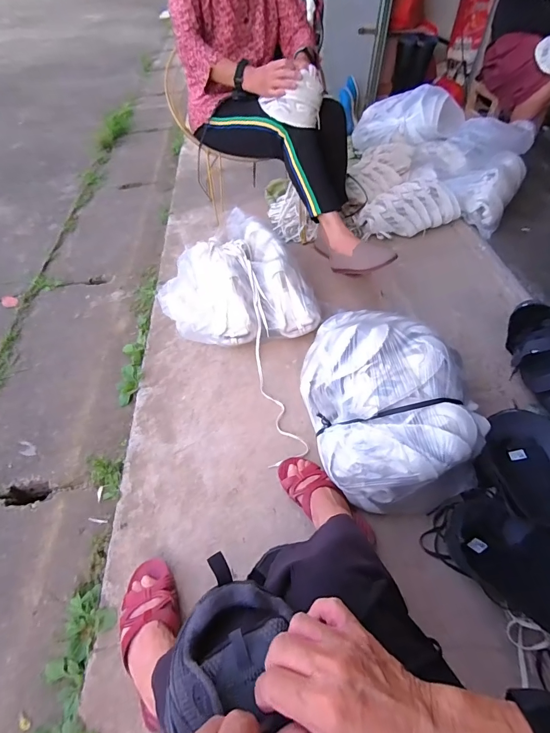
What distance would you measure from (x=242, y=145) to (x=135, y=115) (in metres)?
1.638

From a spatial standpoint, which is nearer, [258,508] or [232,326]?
[258,508]

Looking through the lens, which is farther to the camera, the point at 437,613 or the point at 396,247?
the point at 396,247

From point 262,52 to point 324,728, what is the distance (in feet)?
4.969

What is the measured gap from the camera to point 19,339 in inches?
46.48

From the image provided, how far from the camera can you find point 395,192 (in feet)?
4.171

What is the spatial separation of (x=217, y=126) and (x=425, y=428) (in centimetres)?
107.5

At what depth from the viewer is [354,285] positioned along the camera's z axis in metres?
1.263

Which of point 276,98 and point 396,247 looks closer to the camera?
point 276,98

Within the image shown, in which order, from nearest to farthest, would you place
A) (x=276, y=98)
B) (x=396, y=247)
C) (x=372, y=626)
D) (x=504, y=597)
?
1. (x=372, y=626)
2. (x=504, y=597)
3. (x=276, y=98)
4. (x=396, y=247)

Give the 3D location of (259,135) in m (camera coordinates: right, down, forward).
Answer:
(-0.045, -0.681, 1.101)

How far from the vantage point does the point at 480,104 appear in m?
1.769

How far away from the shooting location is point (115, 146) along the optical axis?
6.936ft

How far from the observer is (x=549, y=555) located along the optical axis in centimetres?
58.8

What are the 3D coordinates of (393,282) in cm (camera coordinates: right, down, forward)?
(36.8, -26.1, 115.9)

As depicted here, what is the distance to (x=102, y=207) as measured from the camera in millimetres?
1665

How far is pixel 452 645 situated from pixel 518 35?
1.967 m

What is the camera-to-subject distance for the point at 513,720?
229 mm

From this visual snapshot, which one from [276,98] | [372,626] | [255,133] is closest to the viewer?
[372,626]

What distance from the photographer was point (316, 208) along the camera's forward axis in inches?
41.64

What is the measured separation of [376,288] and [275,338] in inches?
14.98

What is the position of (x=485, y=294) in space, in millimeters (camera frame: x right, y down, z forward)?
(606, -207, 1075)

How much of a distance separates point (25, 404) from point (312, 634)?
1024 millimetres
